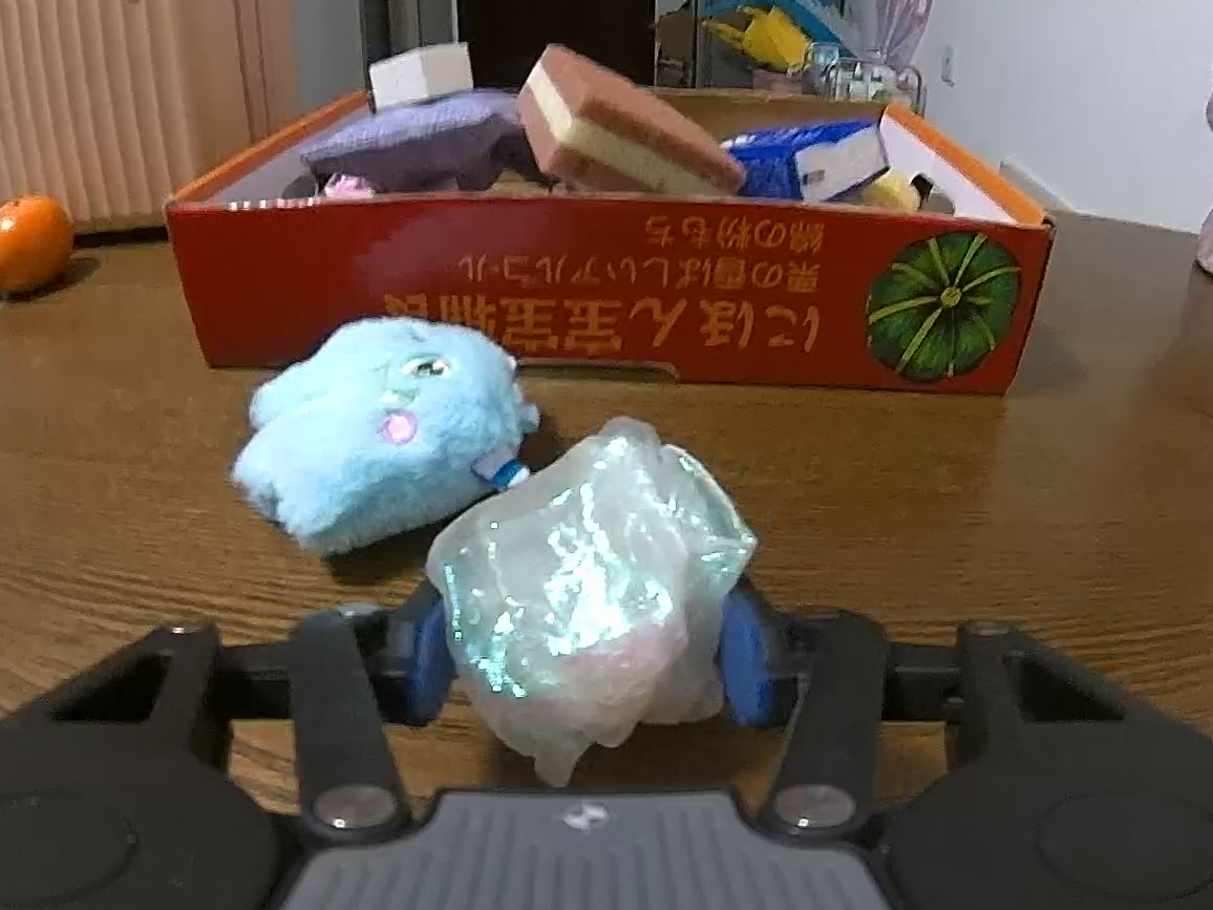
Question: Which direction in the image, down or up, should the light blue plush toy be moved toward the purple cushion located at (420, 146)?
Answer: up

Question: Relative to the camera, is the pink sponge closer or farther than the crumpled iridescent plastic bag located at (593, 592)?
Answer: farther

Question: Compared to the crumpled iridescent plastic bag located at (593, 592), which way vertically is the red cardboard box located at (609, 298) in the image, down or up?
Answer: up

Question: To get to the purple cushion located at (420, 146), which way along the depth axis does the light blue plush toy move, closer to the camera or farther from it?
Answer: farther

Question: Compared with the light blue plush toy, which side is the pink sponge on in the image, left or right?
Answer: right

